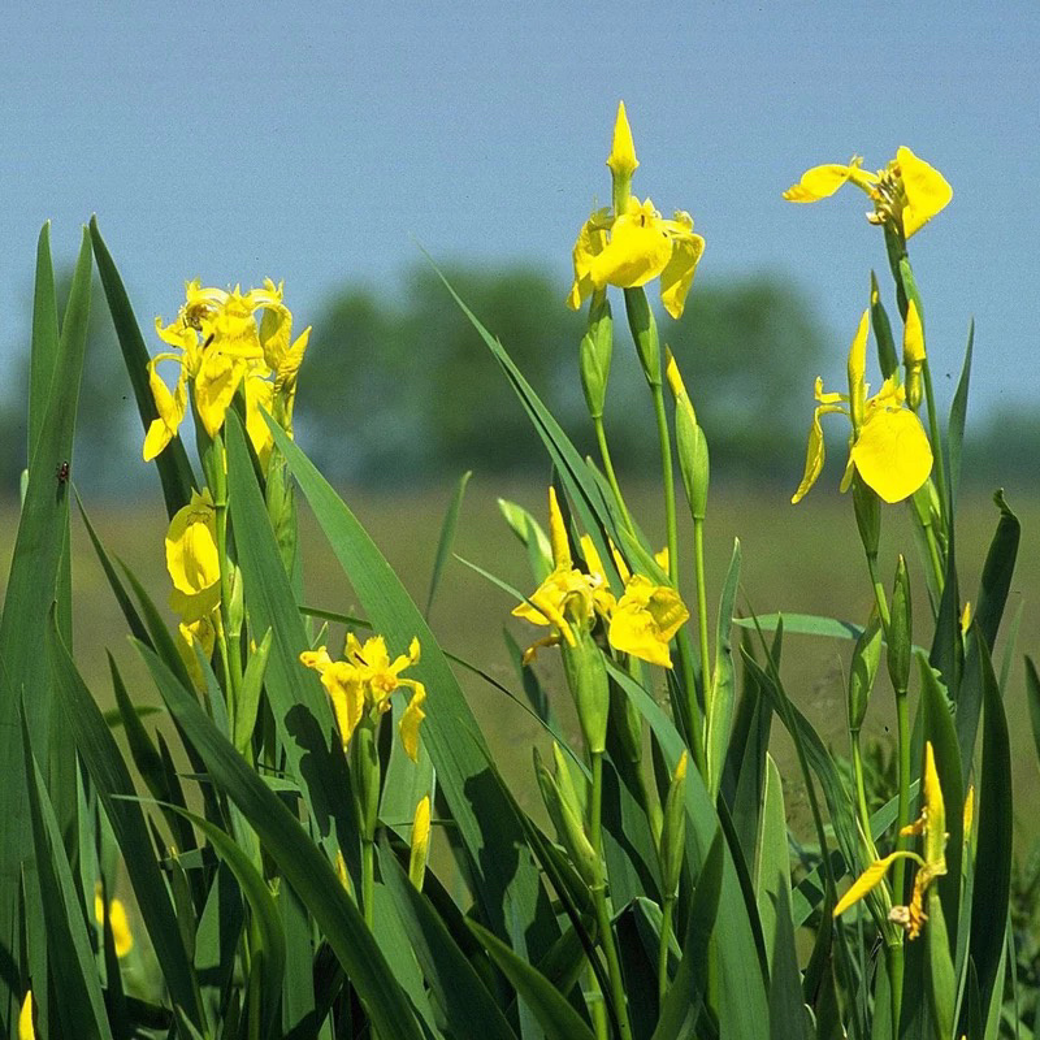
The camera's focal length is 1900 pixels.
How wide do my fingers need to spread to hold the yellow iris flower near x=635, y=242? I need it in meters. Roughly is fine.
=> 0.07
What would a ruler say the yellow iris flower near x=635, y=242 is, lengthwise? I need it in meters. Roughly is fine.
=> 0.12
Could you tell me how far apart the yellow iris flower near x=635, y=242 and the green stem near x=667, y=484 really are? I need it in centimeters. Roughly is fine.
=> 14
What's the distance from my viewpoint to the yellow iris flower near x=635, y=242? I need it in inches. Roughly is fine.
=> 43
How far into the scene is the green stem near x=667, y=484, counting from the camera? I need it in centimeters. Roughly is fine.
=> 108
